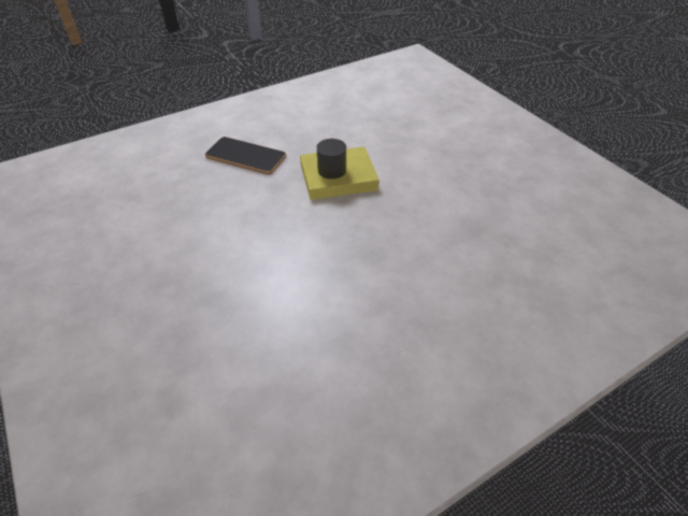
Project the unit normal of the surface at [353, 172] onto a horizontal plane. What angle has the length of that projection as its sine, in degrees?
around 0°
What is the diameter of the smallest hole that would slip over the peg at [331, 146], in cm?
around 5.1cm
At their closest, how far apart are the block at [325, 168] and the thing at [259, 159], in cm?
around 3.4cm
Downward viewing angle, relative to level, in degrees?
around 47°
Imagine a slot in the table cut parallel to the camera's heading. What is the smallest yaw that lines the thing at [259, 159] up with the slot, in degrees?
around 67°
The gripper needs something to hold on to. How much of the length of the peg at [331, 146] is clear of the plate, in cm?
around 4.8cm
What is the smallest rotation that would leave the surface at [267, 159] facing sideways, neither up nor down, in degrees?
around 90°
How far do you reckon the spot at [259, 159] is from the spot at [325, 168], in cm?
around 14.8cm
